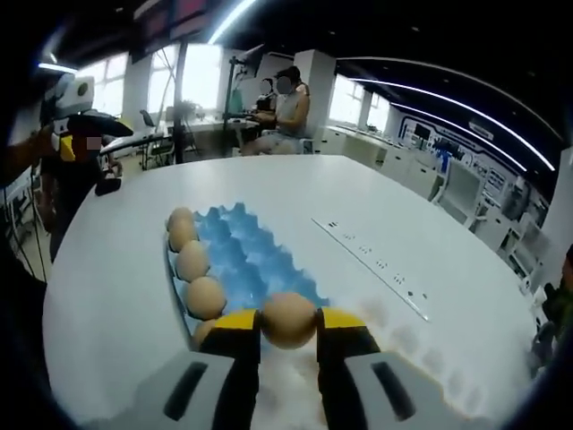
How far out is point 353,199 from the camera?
50.7 centimetres

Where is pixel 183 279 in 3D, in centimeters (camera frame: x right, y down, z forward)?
(-11.6, 6.5, 17.7)

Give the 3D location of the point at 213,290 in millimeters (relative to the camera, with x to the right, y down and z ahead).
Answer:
(-70, 65, 156)

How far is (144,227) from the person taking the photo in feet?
0.911

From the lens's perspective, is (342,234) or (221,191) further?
(221,191)

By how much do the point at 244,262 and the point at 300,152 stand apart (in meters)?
1.865

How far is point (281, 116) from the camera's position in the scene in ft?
5.858

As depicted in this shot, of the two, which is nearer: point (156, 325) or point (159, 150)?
point (156, 325)

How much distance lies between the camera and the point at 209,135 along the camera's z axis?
6.438 ft

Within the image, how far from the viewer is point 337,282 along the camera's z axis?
0.253m

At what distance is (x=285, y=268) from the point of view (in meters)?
0.232

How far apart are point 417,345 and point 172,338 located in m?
0.273

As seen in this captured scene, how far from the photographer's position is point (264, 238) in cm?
26.8

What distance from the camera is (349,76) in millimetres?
4297

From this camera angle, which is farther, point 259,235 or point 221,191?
point 221,191

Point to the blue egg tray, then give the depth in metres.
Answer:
(255, 260), 0.215 metres

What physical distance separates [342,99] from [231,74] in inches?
190.36

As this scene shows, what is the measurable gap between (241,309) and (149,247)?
201 mm

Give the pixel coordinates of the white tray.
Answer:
[295, 394]
